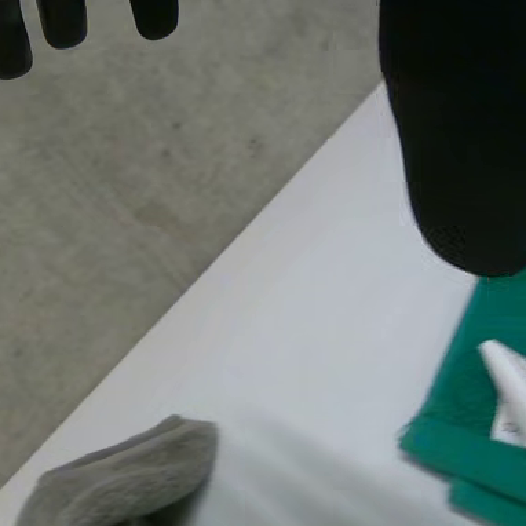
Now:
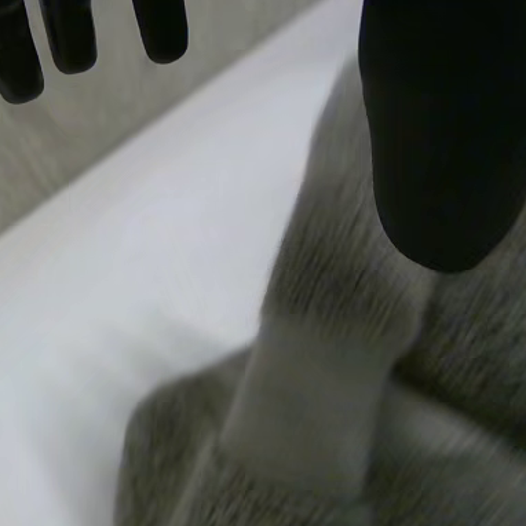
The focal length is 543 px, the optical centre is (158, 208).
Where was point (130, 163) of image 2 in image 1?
[260, 246]
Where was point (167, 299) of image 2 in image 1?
[357, 399]
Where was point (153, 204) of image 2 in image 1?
[304, 292]
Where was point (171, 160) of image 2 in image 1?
[306, 241]
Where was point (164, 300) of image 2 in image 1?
[354, 400]
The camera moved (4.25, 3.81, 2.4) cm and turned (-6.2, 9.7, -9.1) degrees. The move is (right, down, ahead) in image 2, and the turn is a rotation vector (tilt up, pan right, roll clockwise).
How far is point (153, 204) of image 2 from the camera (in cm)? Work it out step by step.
Match in image 1: (304, 292)
Lens distortion: small
With the camera's turn undone = (304, 292) rotated by (6.2, -9.7, 9.1) degrees = (198, 245)
Disparity in x = 198 - 153 = 45 px
Pixels from centre = 198 - 158 = 40 px
Depth = (focal length * move right - pixels from centre * move ahead) / disparity = (543 * 4.25 - 40 * 2.4) / 45 = (2307.75 - 96) / 45 = 2211.75 / 45 = 49.1 cm
